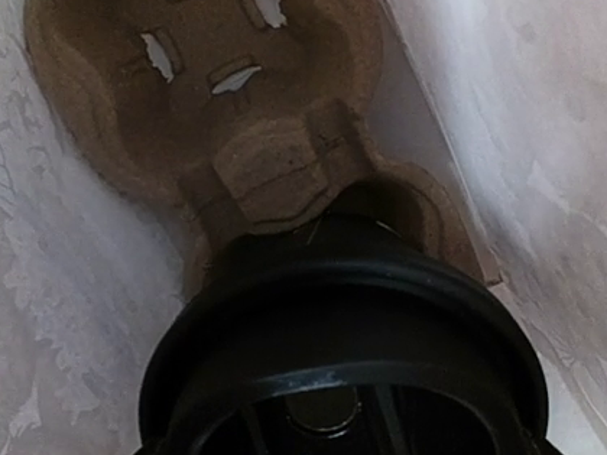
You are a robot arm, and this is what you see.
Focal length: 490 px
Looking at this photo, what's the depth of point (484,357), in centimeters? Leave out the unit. 8.5
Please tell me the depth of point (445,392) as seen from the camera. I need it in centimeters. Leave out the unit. 7.4
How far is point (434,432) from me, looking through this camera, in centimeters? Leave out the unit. 8.4
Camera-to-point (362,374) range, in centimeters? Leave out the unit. 7.3
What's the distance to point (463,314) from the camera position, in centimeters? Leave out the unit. 9.0
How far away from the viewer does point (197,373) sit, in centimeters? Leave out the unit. 8.7
